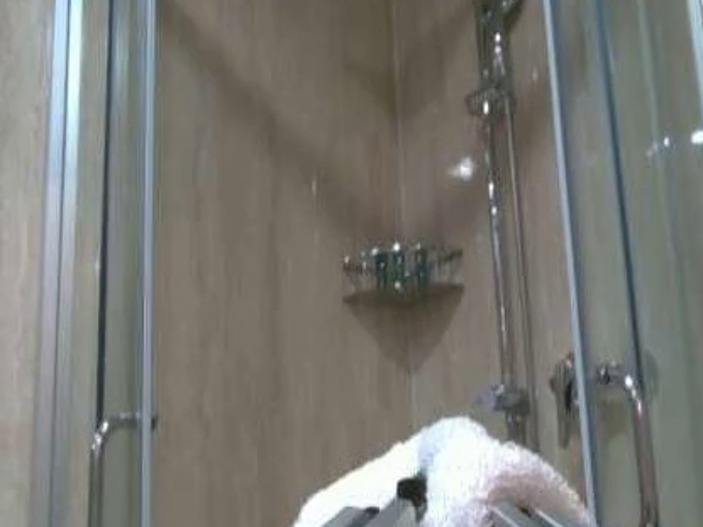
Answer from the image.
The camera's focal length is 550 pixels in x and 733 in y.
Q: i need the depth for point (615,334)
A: 576 mm.
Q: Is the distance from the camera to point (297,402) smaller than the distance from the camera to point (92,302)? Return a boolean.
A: False
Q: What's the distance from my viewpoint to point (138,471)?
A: 659 mm.
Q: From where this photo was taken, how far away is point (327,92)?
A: 1491 mm.
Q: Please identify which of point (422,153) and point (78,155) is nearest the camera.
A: Point (78,155).
